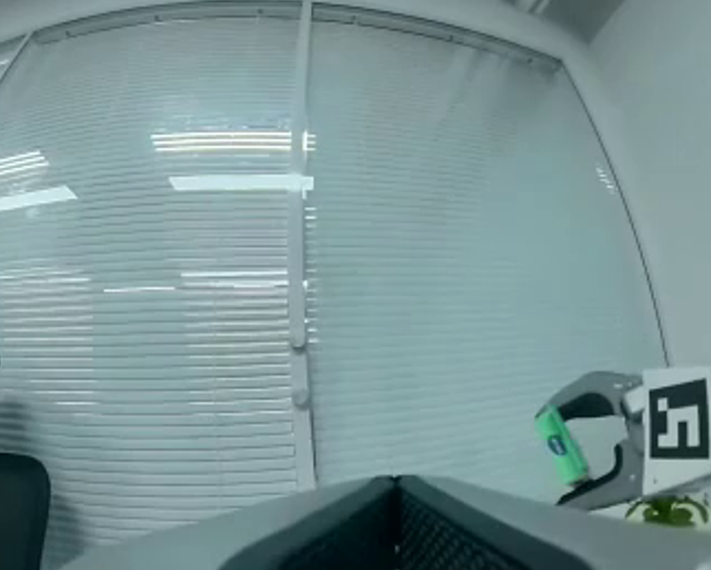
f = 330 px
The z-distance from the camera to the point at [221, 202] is seventy-one centimetres.
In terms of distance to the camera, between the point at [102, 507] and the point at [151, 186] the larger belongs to the point at [151, 186].
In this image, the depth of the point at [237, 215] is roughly seventy centimetres.
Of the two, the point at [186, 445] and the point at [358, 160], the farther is the point at [358, 160].
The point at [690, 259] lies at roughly seventy-five centimetres from the camera.
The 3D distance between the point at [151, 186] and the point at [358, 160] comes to forty-nine centimetres.
